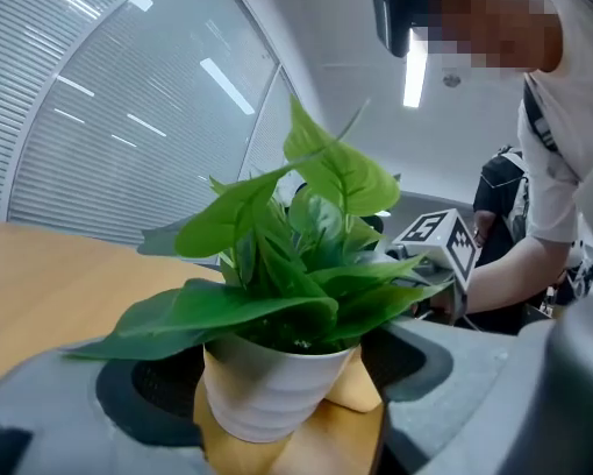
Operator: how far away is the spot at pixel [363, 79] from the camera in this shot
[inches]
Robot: 73.4 in
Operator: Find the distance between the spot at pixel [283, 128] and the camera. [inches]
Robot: 59.1 in
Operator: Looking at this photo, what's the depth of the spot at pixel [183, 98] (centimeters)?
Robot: 61.9 cm
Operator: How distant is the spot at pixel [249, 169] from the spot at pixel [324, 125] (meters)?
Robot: 2.073 m
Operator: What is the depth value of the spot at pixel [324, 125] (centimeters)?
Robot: 255.6 cm
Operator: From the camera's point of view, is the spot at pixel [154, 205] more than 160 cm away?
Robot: No
